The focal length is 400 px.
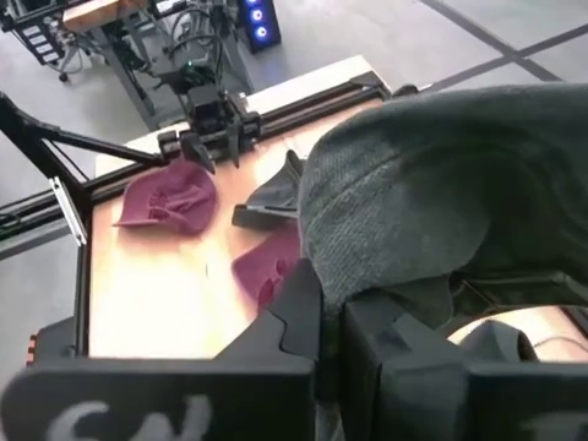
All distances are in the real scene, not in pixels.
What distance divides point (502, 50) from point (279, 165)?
7.053ft

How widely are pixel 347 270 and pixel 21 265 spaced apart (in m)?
2.790

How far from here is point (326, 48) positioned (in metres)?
2.833

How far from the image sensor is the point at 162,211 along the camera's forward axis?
79.9 cm

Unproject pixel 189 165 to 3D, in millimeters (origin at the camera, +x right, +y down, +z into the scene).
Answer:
(-237, -123, 886)

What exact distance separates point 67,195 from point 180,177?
24.6cm

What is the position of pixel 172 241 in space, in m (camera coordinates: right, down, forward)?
(-0.252, 0.044, 0.809)

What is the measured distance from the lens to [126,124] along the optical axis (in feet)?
8.343

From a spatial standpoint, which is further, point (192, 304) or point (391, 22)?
point (391, 22)

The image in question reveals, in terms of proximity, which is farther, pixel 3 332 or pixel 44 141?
pixel 3 332

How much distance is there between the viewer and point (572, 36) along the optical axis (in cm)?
230.9

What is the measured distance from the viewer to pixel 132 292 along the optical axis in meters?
0.749

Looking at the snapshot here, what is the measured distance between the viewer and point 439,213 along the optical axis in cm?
10.6

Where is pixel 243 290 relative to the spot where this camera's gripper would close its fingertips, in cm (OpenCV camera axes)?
(-9.7, 10.5, 58.5)

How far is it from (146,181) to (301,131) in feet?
1.246

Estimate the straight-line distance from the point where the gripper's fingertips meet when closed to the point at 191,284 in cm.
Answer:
66.1

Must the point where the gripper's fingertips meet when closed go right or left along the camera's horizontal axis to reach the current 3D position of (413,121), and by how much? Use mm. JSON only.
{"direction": "right", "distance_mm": 22}

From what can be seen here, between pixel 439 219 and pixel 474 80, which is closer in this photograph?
pixel 439 219

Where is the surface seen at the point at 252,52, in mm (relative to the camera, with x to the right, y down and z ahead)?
(-311, -1270, 2966)

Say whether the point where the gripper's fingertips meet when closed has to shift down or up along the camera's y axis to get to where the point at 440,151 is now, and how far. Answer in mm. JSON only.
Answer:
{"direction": "up", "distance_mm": 37}

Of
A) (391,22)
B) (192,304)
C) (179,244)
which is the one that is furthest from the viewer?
(391,22)

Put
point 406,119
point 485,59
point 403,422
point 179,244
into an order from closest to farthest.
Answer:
point 403,422 → point 406,119 → point 179,244 → point 485,59

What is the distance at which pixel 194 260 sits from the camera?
0.766 meters

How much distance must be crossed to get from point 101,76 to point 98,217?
2.626 meters

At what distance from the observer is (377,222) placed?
9.7cm

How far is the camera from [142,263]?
788 millimetres

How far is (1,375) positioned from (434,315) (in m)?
2.405
